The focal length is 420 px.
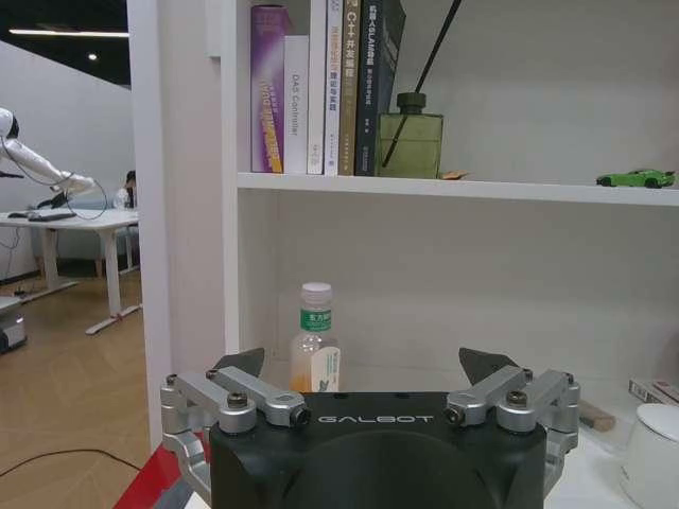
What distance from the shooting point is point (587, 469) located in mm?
522

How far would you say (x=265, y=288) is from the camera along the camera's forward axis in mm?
669

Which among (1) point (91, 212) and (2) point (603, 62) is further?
(1) point (91, 212)

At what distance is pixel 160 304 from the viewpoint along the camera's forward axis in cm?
79.1

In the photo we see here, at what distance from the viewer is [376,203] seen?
2.387ft

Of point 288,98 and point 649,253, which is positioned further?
point 649,253

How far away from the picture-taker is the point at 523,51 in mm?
664

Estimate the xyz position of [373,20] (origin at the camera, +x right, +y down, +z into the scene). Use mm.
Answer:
(39, -289, 499)

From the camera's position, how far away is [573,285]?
2.404 feet

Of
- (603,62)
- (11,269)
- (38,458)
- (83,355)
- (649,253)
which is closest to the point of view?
(603,62)

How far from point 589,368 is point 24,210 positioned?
4.62 meters

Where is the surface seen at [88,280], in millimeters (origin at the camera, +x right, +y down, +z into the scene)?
(-2481, 194, 4070)

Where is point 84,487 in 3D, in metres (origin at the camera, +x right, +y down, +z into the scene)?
(-0.915, 0.806, 1.474)

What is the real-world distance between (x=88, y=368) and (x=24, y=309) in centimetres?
141.4

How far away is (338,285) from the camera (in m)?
0.76

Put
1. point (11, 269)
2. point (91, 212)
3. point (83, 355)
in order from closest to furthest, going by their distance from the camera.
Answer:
point (83, 355), point (91, 212), point (11, 269)

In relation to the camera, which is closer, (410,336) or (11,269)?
(410,336)

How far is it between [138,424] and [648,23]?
2134 mm

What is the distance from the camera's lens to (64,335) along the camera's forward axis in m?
2.77

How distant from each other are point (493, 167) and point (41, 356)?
9.093 ft

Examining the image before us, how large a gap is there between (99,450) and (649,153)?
79.45 inches

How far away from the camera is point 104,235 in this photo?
2.91 meters

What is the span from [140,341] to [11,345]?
2.334 ft
